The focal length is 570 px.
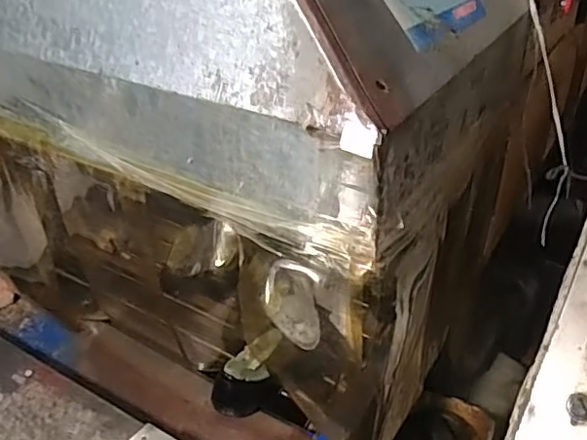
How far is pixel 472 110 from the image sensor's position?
0.68m

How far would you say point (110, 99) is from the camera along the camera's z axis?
65.1 centimetres

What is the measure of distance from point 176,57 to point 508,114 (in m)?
0.54

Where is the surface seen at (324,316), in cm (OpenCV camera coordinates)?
(3.7, 10.9, 64.2)

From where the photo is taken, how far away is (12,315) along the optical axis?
3.383ft

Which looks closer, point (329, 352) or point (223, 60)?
point (223, 60)

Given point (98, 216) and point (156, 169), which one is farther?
point (98, 216)

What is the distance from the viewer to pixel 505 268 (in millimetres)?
1513

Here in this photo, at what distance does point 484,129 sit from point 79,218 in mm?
600

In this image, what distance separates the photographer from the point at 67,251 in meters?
0.92

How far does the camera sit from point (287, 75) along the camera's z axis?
0.51 meters

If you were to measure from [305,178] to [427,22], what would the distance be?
0.717 feet

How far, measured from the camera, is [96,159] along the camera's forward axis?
2.351 feet

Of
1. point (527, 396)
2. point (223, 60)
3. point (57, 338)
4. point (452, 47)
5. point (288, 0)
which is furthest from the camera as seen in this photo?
point (57, 338)

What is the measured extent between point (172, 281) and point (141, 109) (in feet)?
1.05

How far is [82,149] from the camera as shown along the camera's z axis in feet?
2.39

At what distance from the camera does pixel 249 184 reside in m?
0.60

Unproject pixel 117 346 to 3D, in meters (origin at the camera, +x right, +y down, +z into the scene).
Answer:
(-0.292, 0.210, 0.971)

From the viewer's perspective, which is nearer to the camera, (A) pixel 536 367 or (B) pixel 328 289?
(B) pixel 328 289

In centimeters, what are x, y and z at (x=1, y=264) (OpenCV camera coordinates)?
(-51.5, 7.7, 103.8)

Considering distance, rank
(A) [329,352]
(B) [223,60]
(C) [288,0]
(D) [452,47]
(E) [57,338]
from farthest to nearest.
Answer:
1. (E) [57,338]
2. (A) [329,352]
3. (D) [452,47]
4. (B) [223,60]
5. (C) [288,0]

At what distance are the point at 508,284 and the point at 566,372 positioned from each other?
2.506ft

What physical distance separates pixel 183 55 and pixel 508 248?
1199 millimetres
